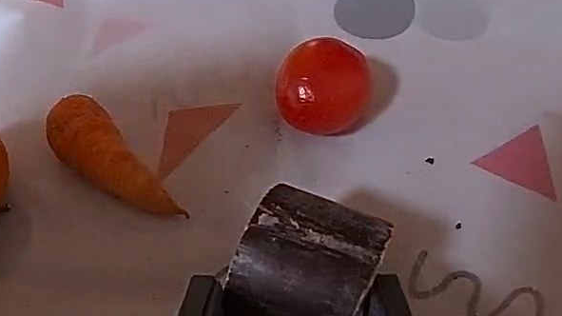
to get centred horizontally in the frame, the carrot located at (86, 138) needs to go right.
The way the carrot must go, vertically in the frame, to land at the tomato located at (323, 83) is up.
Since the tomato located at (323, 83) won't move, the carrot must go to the right in the image to meet it.
